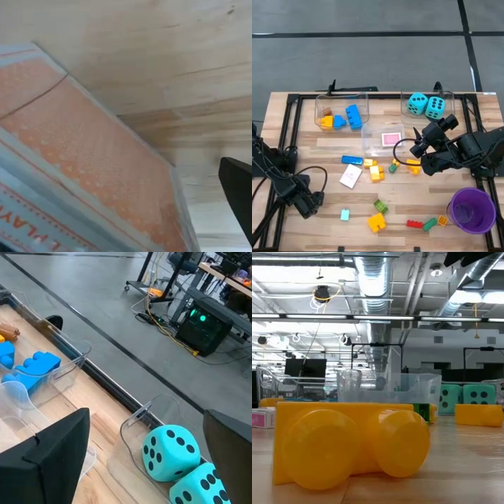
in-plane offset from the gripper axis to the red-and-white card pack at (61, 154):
27 millimetres to the left, then 27 millimetres up
